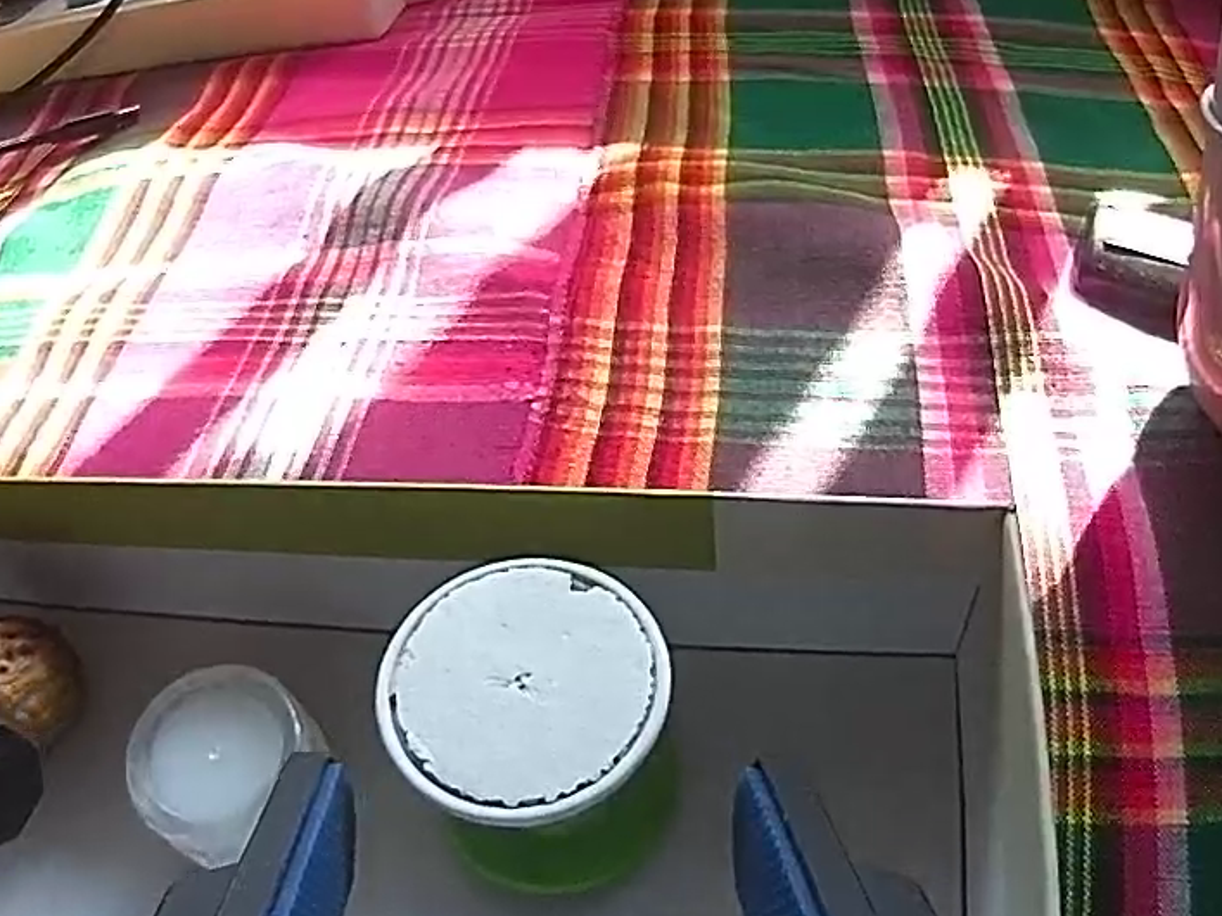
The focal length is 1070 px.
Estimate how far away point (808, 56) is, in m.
0.258
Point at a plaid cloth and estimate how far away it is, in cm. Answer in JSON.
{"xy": [718, 185], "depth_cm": 22.1}
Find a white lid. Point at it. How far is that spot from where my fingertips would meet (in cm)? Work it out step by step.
Where the fingertips would meet: at (541, 808), depth: about 12.9 cm
White lid: at (526, 685), depth: about 11.9 cm
Forward = object depth - fingertip depth = 11.9 - 12.9 = -1.0 cm
Right of the fingertips: about -0.2 cm
Down from the fingertips: about -1.7 cm
Total distance = sqrt(forward^2 + right^2 + down^2) = sqrt((-1.0)^2 + (-0.2)^2 + (-1.7)^2) = 2.0 cm
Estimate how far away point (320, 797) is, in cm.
10.9
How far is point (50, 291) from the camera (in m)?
0.241
